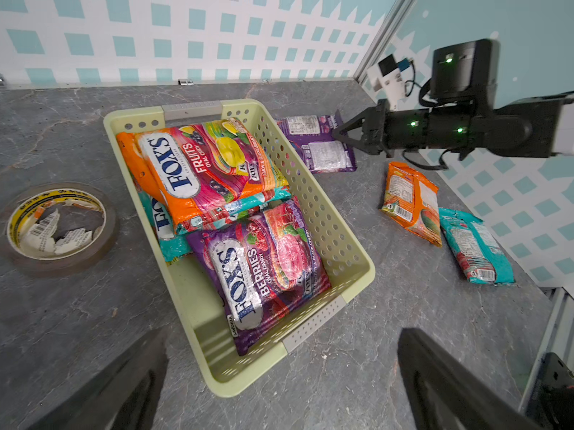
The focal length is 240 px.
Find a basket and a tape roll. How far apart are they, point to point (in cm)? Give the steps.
Basket: at (191, 290), depth ≈ 28.1 cm
Tape roll: at (48, 194), depth ≈ 26.8 cm
Offset across the image ≈ 18.7 cm
Depth offset = 28.1 - 26.8 = 1.3 cm
Distance = sqrt(offset across the image^2 + depth offset^2) = sqrt(18.7^2 + 1.3^2) = 18.7 cm
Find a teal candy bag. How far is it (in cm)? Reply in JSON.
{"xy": [483, 262], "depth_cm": 45.3}
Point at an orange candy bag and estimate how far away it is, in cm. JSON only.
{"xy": [409, 206], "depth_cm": 47.1}
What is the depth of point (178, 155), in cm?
27.6
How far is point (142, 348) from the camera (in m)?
0.08
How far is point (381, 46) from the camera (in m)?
0.72
